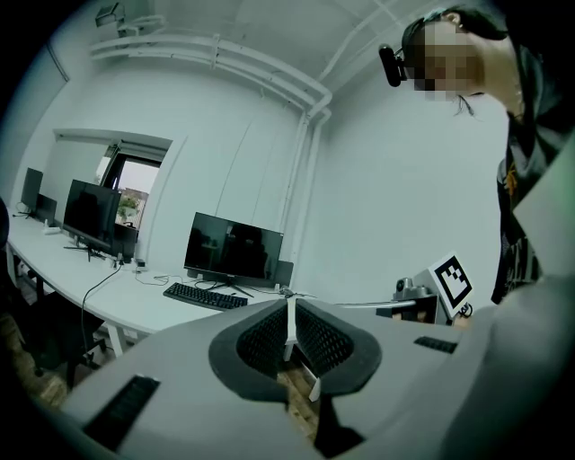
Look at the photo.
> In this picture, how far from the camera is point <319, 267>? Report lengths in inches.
45.4
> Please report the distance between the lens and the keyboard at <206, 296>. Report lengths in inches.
24.3
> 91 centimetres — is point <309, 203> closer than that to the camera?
no
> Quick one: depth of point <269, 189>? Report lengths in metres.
1.244
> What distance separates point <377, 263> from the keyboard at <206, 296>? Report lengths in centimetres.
100.7
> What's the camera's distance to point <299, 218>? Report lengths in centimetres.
130.0
